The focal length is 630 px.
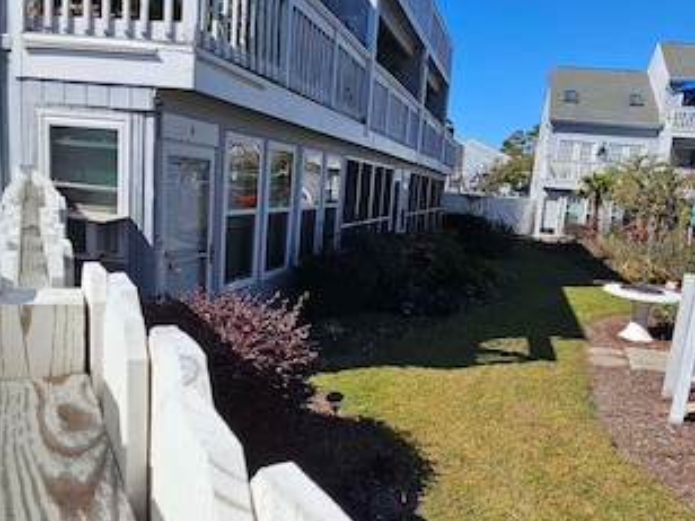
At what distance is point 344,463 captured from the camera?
4729 mm

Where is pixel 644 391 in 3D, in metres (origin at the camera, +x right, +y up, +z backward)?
(3.45, -1.52, -7.00)

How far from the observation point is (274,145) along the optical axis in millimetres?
8194

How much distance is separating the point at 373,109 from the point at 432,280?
3170mm

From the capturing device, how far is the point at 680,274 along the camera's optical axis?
1472 cm

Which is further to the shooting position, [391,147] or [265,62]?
[391,147]

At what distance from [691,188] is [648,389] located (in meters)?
17.6

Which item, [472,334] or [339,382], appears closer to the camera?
[339,382]

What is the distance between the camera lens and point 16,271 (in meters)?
2.33

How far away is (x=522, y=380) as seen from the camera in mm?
7249

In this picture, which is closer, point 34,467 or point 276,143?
point 34,467

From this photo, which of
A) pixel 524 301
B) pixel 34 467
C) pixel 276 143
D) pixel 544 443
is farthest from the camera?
pixel 524 301

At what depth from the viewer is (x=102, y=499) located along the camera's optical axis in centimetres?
122

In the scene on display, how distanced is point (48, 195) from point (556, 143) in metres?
30.9

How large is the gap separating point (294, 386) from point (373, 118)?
7.38m

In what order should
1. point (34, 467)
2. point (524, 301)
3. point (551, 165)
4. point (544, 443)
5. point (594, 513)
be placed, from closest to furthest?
point (34, 467)
point (594, 513)
point (544, 443)
point (524, 301)
point (551, 165)

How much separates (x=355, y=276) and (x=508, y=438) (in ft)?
13.9

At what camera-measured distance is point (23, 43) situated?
18.2ft

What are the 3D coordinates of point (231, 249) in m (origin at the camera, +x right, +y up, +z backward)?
(-1.33, 0.12, -7.48)

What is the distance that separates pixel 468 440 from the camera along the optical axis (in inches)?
215

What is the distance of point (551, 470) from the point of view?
502 cm

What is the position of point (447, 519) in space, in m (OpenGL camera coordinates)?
(0.70, -1.79, -4.25)

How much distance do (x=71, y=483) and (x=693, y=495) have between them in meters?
4.93
